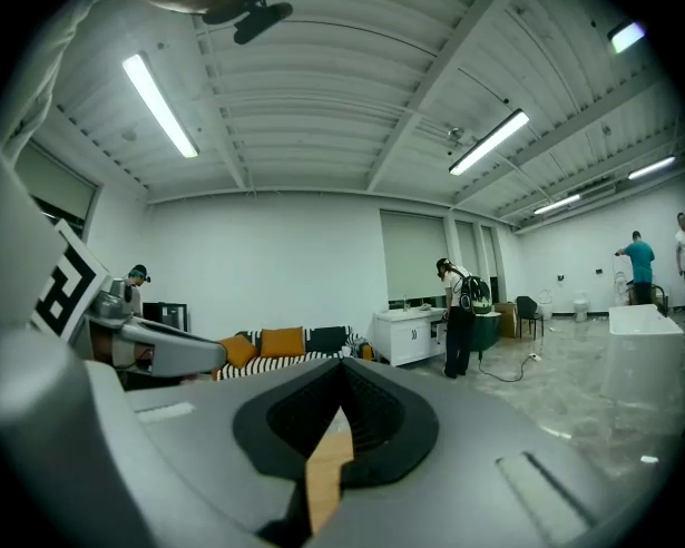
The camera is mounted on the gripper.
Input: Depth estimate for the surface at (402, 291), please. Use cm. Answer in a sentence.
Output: Measured from the camera, the surface at (402, 291) is 262.9 cm away.
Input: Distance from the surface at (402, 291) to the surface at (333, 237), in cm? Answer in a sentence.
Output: The straight-line distance between the surface at (333, 237) and the surface at (402, 291) is 138.4 cm.
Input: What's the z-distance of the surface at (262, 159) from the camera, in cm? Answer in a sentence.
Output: The z-distance from the camera to the surface at (262, 159) is 180.0 cm.
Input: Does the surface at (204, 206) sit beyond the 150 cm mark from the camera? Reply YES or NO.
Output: YES
